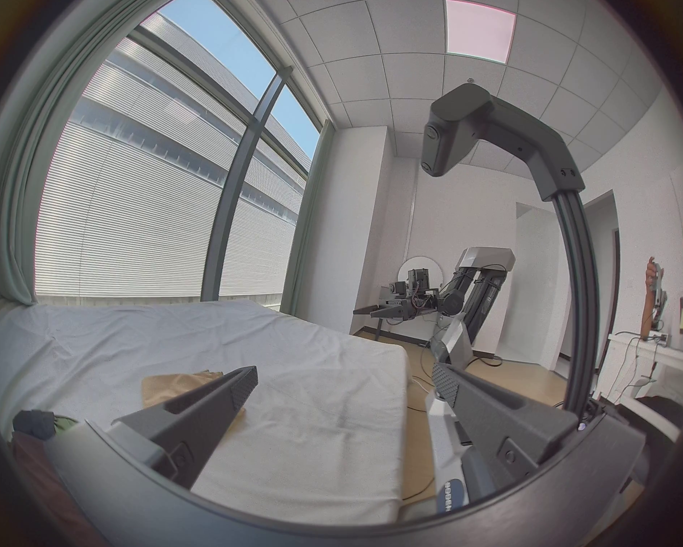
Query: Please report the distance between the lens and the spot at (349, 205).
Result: Roughly 2242 millimetres.
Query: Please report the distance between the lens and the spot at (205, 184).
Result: Roughly 1196 millimetres.
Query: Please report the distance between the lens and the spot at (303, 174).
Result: Roughly 2315 millimetres.
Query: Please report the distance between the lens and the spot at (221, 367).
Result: Roughly 557 millimetres.
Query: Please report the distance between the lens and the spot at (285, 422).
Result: Roughly 406 millimetres.
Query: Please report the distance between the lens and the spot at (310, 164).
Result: Roughly 2395 millimetres.
